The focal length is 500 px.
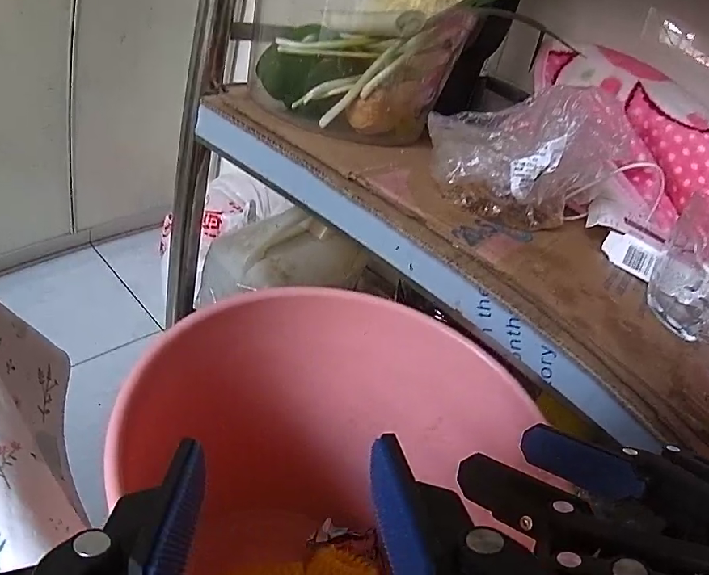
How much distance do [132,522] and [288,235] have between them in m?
0.494

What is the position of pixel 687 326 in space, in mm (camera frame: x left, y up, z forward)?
(-253, -24, 315)

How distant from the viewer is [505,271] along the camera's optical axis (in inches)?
12.52

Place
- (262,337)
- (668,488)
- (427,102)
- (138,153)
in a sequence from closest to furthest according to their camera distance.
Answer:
(668,488)
(262,337)
(427,102)
(138,153)

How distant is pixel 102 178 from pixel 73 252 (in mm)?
192

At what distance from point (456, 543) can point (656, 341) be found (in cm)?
30.3

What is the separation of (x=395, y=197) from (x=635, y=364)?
206mm

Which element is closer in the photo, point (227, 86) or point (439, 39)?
point (439, 39)

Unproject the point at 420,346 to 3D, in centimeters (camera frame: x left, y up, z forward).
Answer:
(-4.1, -3.6, 30.1)

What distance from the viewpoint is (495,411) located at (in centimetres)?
27.9

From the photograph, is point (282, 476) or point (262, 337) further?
point (282, 476)

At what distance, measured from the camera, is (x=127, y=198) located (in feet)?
3.311

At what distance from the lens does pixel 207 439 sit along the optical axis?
0.273 m

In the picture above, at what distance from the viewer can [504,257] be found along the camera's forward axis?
33.1cm

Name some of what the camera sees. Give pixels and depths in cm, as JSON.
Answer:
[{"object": "pink basin", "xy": [296, 342], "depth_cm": 29.2}]

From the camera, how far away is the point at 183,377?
237 mm

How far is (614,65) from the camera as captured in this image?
1.620 ft

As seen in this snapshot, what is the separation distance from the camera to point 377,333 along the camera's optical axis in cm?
30.2
